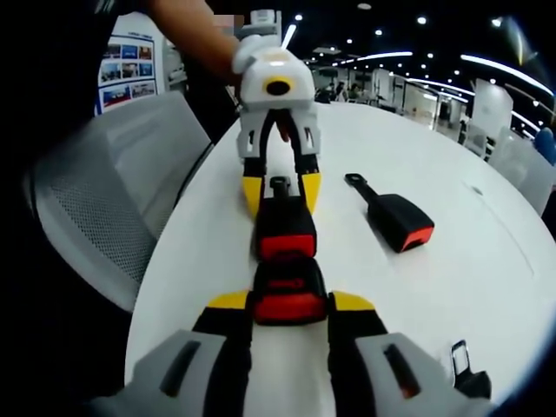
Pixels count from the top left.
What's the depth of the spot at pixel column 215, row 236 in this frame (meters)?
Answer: 0.185 m.
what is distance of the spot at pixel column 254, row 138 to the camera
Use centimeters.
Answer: Maybe 19.0 cm.
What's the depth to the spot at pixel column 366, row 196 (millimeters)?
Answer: Maybe 225 mm.
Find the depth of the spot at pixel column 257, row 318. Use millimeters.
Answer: Approximately 103 mm.
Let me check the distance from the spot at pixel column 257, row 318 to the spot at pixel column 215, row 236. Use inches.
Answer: They're about 4.3 in apart.
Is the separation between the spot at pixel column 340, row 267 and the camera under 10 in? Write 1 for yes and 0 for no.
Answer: 1
